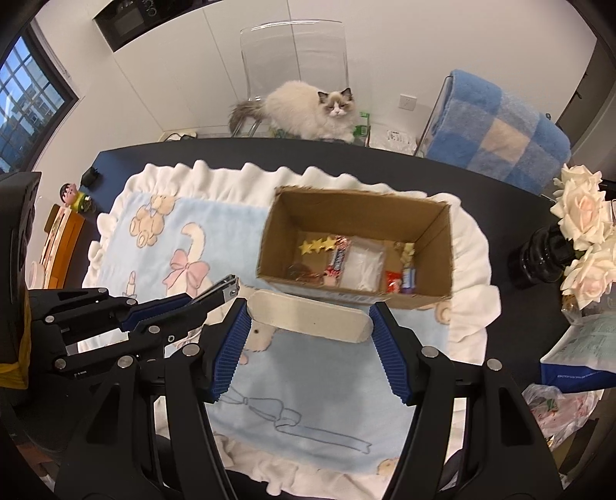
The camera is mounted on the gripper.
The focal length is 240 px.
Between pixel 360,430 and pixel 203,346, the object deeper in the scene is pixel 360,430.
From the camera's viewpoint, the farther of pixel 389,184 and pixel 305,275 is pixel 389,184.
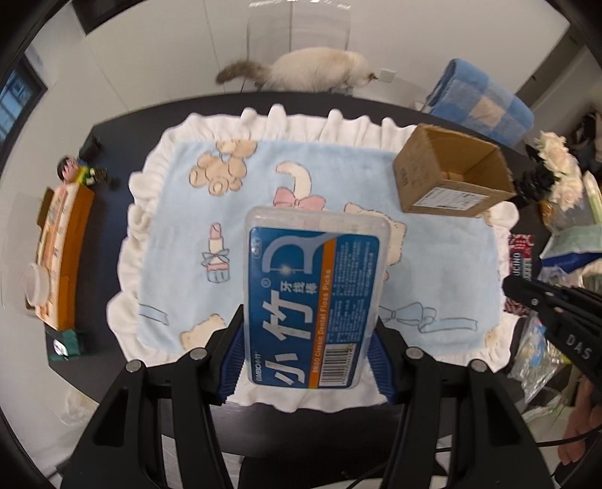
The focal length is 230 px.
Between pixel 118,234 and pixel 224,390, the object deeper in the scene is pixel 118,234.
From the camera's viewpoint, the farther of pixel 336,377 and pixel 155,293 is pixel 155,293.
